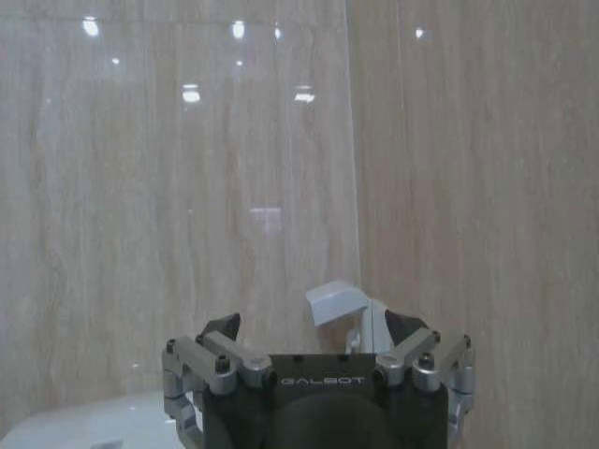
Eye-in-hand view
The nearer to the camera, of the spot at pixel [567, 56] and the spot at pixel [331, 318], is the spot at pixel [567, 56].
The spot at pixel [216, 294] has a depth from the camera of 619 millimetres.
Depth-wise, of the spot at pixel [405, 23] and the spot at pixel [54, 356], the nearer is the spot at pixel [405, 23].
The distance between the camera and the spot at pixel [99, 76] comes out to 635 millimetres.
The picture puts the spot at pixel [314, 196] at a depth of 665 millimetres.
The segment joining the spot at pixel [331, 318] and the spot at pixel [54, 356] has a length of 532 millimetres.
